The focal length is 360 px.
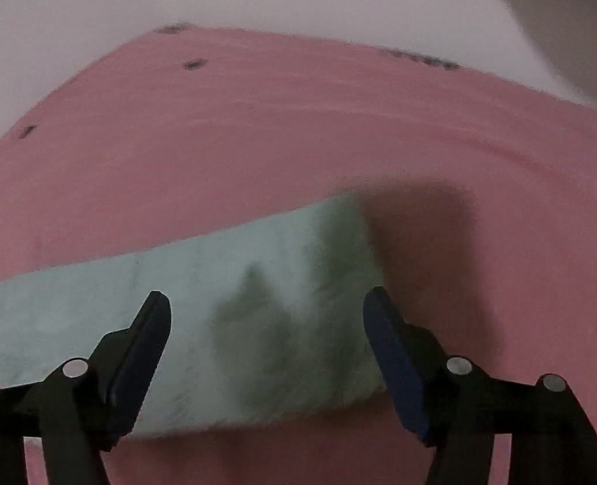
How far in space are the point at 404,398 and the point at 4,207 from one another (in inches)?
18.85

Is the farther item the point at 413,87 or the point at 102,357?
the point at 413,87

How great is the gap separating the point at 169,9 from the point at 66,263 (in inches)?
27.50

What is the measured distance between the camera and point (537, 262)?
6.72 inches

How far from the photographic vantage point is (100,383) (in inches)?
2.62

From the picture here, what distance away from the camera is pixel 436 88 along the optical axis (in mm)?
290

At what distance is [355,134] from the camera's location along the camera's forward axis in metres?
0.268

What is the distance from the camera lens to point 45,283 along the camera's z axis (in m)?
0.216

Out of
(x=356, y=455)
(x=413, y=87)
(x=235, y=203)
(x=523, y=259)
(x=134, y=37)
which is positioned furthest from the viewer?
(x=134, y=37)

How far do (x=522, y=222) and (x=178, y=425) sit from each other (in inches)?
8.83

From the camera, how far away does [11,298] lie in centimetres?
20.7

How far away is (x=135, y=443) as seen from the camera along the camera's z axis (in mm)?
155

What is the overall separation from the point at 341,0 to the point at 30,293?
0.493 meters

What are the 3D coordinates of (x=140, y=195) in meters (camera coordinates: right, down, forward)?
(-0.134, -0.038, 0.281)

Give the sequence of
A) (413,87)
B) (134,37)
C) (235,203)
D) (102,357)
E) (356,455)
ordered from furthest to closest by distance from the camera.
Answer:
(134,37)
(413,87)
(235,203)
(356,455)
(102,357)

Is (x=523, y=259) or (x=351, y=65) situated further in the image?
(x=351, y=65)

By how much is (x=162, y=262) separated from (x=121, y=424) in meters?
0.170

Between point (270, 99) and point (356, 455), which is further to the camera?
point (270, 99)

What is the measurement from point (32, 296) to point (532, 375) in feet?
1.035

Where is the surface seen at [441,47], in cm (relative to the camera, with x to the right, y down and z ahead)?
(18.0, -23.1, 36.3)

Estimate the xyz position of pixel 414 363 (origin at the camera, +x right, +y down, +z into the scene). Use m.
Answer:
(0.027, 0.028, 0.076)

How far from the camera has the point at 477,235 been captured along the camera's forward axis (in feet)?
0.627

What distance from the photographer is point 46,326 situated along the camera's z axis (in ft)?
0.630
